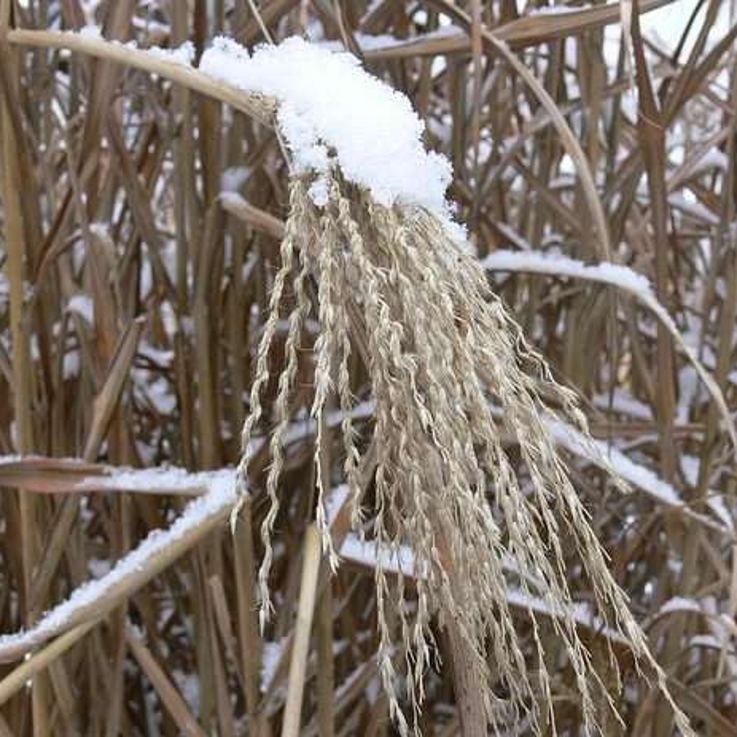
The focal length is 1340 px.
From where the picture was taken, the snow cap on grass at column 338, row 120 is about 38.8 cm away.
